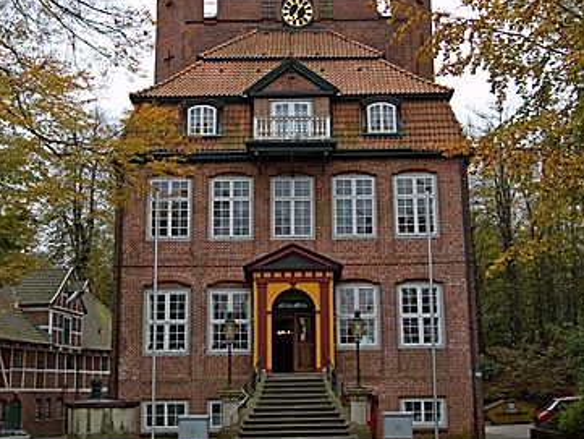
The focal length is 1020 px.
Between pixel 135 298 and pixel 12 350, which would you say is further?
pixel 12 350

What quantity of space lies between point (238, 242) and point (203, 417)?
619 centimetres

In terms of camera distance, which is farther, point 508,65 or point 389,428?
point 389,428

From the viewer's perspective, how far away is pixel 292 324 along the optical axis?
28.1m

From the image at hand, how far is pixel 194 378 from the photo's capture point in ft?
89.9

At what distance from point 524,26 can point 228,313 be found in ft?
52.5

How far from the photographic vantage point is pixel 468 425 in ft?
88.2

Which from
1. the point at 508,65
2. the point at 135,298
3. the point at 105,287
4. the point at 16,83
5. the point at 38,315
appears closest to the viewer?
the point at 508,65

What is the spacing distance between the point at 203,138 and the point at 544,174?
1720 centimetres

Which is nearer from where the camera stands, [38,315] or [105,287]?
[38,315]

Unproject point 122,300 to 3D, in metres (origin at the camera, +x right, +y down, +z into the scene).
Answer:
(-4.57, 2.17, 27.74)

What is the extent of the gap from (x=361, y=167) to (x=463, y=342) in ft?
17.8

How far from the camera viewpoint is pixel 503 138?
12.6m

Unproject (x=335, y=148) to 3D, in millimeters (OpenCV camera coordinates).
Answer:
(1198, -1953, 28015)

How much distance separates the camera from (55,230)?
47774 mm

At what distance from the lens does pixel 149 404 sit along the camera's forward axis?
89.4 feet

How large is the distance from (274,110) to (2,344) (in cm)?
1592

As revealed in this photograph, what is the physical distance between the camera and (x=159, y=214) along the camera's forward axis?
28.0m

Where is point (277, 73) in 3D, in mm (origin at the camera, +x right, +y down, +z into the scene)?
(-409, -4096, 28637)

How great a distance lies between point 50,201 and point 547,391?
27.3m

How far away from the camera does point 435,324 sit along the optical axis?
2752 cm

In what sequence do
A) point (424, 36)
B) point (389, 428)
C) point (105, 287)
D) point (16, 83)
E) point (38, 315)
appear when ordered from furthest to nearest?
point (105, 287), point (38, 315), point (424, 36), point (389, 428), point (16, 83)

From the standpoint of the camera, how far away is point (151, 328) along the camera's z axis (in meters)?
27.7
